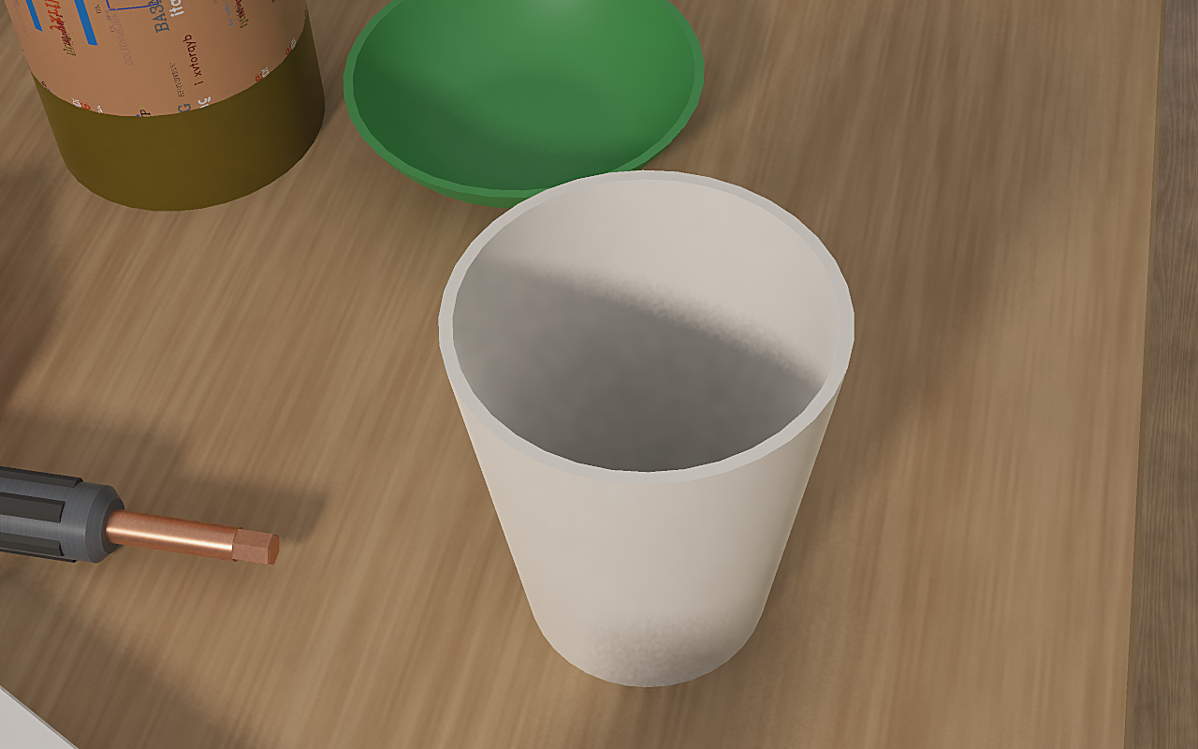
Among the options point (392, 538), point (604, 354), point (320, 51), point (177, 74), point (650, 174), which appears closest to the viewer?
point (650, 174)

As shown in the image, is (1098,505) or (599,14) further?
(599,14)

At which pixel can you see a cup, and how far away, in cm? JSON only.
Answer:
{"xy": [647, 380], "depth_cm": 43.8}

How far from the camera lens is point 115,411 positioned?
0.490 meters

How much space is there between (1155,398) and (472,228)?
1.256m

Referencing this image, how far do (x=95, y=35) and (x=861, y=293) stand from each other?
0.768ft

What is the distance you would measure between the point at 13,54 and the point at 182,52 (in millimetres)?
127

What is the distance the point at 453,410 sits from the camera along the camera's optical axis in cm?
48.7

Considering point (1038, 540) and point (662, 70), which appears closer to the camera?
point (1038, 540)

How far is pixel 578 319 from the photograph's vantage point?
419 mm

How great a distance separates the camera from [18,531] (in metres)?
0.445

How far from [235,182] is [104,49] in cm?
6.4

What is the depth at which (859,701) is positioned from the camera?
1.397ft

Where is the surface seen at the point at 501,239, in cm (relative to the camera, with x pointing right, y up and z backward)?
(-2.2, 3.1, -38.6)

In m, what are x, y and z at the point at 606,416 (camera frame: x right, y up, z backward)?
(0.002, -0.011, -0.444)

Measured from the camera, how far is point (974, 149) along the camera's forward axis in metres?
0.550

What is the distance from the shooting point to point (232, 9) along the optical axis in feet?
1.624

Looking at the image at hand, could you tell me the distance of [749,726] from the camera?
16.63 inches
